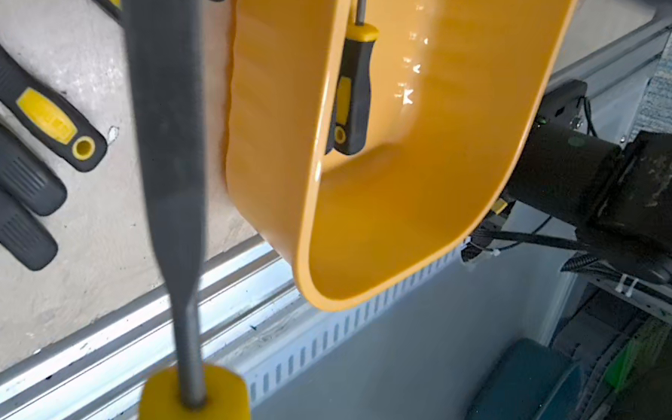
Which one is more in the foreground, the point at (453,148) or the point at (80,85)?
point at (80,85)
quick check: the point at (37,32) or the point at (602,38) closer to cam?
point at (37,32)
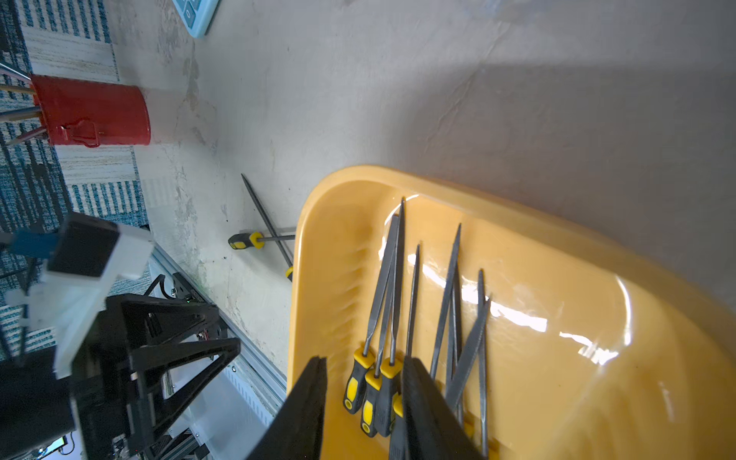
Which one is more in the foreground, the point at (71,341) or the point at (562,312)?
point at (562,312)
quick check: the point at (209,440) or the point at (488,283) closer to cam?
point at (488,283)
